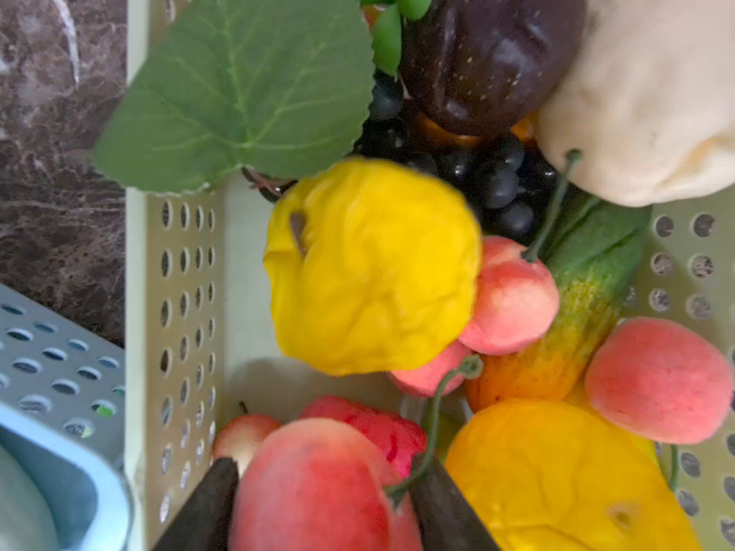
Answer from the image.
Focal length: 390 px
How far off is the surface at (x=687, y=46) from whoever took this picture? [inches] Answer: 4.5
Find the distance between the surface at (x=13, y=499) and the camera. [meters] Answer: 0.151
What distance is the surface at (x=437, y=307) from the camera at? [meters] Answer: 0.106
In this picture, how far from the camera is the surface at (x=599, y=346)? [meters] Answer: 0.169
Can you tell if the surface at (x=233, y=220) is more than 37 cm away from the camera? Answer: Nope
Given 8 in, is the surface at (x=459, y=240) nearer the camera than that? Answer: Yep
